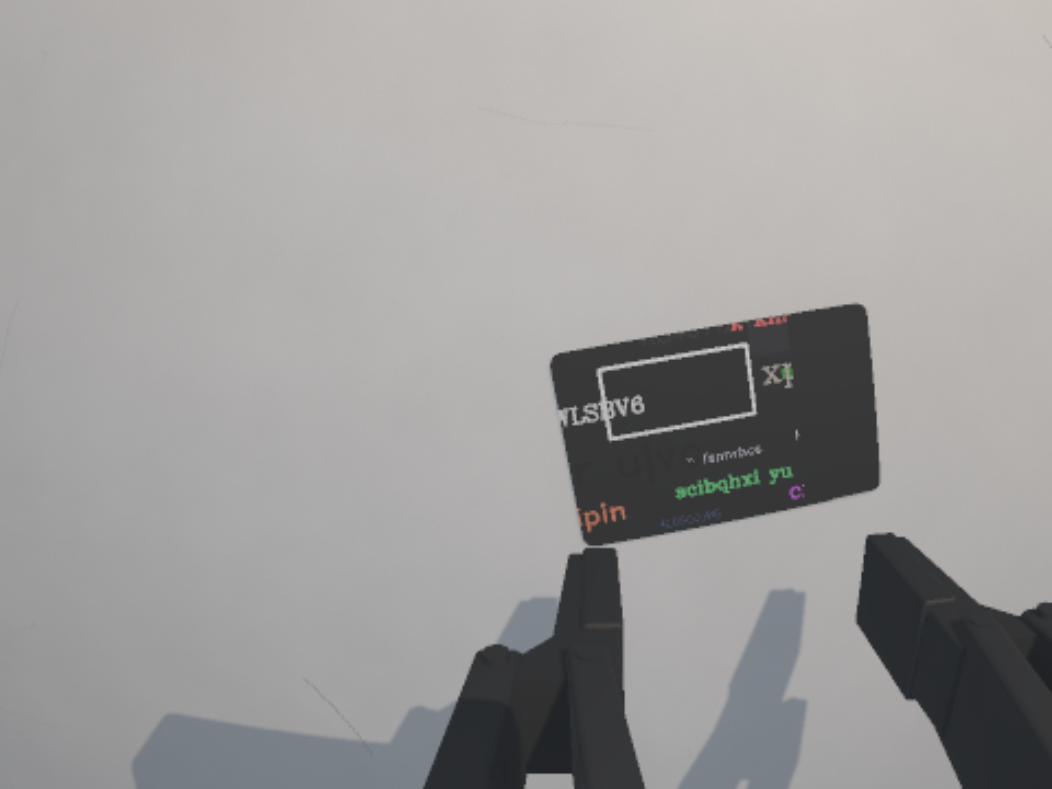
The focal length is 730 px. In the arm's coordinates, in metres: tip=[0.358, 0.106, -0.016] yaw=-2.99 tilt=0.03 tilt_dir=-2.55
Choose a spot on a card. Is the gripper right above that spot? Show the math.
Card: pixel (719, 424)
Where the gripper would land: (711, 524)
Offset right in the picture ~ 0.002 m
Offset up in the picture ~ 0.028 m
Picture right, in the arm's axes = (cos(yaw), sin(yaw)) = (cos(-2.99), sin(-2.99)) = (-0.989, -0.151)
Picture up, in the arm's axes = (-sin(yaw), cos(yaw)) = (0.151, -0.989)
Move = offset right * picture right + offset up * picture up = 0.002 * (-0.989, -0.151) + 0.028 * (0.151, -0.989) = (0.002, -0.028) m
Target = tip + move = (0.358, 0.106) + (0.002, -0.028) = (0.360, 0.078) m
Length of the move = sqrt(0.002**2 + (-0.028)**2) = 0.028 m
Lined up (within 0.02 m)? 0.028 >= 0.02, so no
